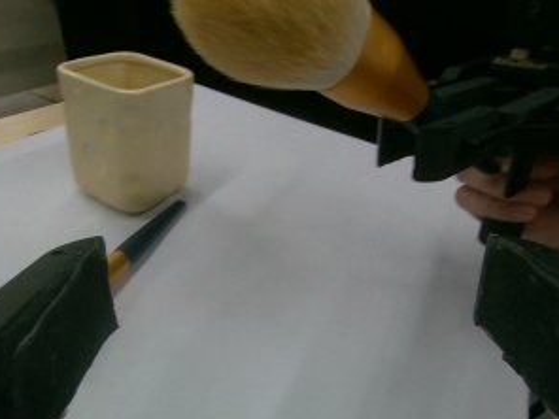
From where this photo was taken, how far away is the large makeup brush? 10.5 cm
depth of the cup 29.8 cm
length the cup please 13.7 cm
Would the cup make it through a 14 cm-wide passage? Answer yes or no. Yes
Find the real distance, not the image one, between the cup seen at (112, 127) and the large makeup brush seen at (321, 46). 22.9 cm
